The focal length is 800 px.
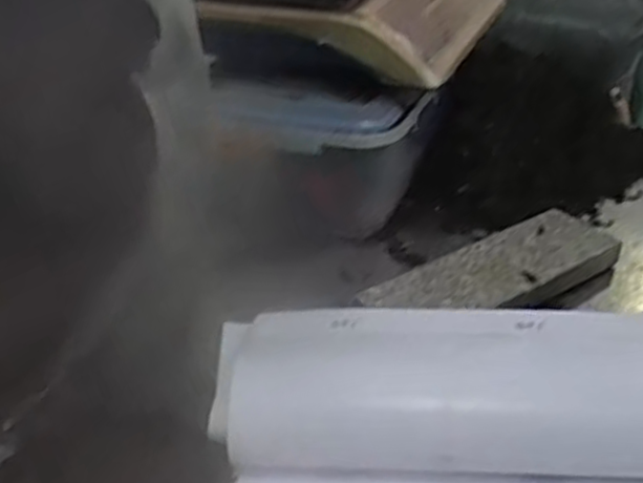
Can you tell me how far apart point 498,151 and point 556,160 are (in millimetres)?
79

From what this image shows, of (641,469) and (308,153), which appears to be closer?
(641,469)

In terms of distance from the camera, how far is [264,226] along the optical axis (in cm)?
87.4

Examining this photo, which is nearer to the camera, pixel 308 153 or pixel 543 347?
pixel 543 347

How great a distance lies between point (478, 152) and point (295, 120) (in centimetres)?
27.1

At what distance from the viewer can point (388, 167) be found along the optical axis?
919 mm

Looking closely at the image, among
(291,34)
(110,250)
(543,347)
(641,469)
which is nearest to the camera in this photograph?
(641,469)

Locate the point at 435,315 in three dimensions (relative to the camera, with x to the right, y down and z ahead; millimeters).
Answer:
(106, 69, 745)

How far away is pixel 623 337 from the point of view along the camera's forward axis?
2.362ft

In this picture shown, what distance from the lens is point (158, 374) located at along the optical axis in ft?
2.58

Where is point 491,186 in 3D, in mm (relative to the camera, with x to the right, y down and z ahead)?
(211, -67, 1014)

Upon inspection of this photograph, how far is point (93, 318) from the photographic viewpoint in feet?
2.59

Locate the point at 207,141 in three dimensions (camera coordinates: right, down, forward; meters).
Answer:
(-0.123, -0.107, 0.869)

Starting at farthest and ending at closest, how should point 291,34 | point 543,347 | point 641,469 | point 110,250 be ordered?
1. point 291,34
2. point 110,250
3. point 543,347
4. point 641,469

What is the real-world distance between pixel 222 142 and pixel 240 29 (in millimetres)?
170

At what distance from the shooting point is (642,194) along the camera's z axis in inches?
40.91

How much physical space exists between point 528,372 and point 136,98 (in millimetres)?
478

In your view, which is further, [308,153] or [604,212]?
[604,212]

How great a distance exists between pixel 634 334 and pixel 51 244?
0.55 m

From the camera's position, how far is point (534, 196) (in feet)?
3.32

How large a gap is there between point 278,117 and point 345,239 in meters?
0.15

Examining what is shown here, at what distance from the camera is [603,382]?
2.315ft

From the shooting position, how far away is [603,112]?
113.6 cm
